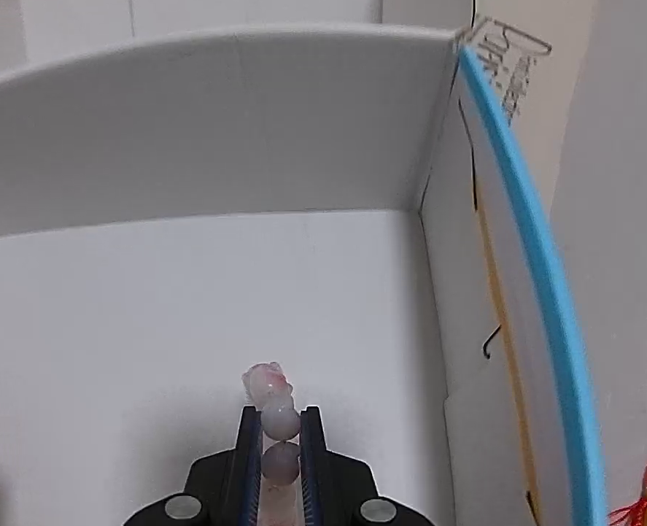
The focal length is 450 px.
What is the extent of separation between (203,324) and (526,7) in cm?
51.1

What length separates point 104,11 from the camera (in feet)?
1.094

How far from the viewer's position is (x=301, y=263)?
0.805 feet

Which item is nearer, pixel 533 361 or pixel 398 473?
pixel 533 361

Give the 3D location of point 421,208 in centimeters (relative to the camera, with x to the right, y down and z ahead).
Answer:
(5.8, -3.3, 26.0)

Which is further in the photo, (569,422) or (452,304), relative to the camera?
(452,304)

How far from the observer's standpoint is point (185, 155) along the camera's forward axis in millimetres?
218

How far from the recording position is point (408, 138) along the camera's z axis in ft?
0.707

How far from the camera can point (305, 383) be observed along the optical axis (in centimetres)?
21.2

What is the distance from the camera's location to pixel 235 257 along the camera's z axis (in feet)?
0.811

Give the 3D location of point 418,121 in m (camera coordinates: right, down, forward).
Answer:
(0.046, -0.068, 0.206)

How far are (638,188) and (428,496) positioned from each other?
11.17 inches

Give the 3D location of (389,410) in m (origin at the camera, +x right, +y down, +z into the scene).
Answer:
(0.032, 0.070, 0.205)

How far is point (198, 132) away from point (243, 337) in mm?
105

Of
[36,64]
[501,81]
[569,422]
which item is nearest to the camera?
[569,422]

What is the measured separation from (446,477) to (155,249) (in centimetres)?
20.0

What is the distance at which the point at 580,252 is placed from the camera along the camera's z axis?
253 mm

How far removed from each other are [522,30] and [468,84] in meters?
0.345

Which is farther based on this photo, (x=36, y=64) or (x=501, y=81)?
(x=501, y=81)

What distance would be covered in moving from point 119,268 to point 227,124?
10.8 centimetres

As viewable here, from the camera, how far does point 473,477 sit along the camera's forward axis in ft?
0.530

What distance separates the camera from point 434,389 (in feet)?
0.690

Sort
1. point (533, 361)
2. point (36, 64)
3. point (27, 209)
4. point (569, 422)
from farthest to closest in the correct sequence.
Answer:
point (27, 209)
point (36, 64)
point (533, 361)
point (569, 422)
